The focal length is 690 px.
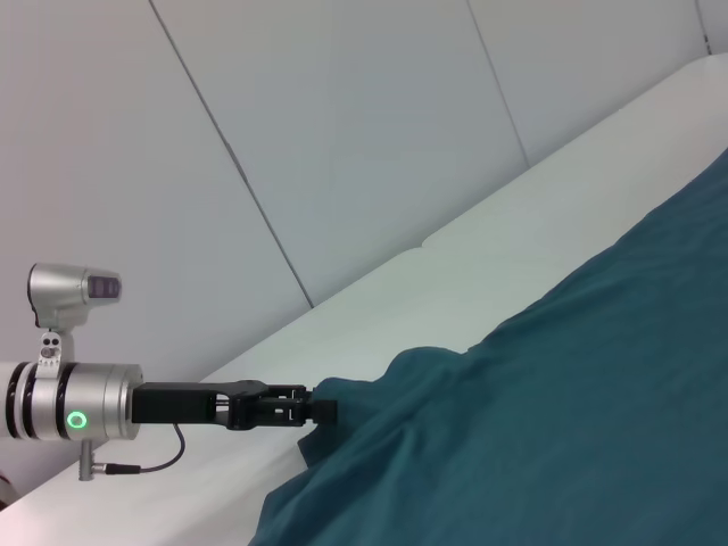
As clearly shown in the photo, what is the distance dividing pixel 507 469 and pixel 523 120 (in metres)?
0.676

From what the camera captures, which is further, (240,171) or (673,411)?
(240,171)

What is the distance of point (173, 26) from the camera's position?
770 millimetres

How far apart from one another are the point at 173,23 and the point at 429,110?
13.38 inches

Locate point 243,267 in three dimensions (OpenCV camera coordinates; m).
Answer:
(-0.157, -0.010, 0.855)

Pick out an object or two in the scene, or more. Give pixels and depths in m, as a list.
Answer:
- pale panelled wall (342, 126): 0.877 m

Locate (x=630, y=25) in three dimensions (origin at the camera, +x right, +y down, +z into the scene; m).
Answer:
(0.393, -0.378, 1.051)

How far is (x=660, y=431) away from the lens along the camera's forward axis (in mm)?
403

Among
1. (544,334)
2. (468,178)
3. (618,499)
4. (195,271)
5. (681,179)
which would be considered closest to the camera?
(618,499)

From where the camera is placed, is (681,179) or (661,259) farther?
(681,179)

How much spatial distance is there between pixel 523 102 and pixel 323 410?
633mm

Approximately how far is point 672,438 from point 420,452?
0.162 metres

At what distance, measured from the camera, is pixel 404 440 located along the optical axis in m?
0.494

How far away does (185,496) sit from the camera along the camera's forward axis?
1.943 ft

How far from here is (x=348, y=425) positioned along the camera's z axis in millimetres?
547

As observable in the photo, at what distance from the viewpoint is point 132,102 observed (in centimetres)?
76.8

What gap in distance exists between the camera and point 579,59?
101.9 cm

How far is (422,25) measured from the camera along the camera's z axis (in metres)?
0.899
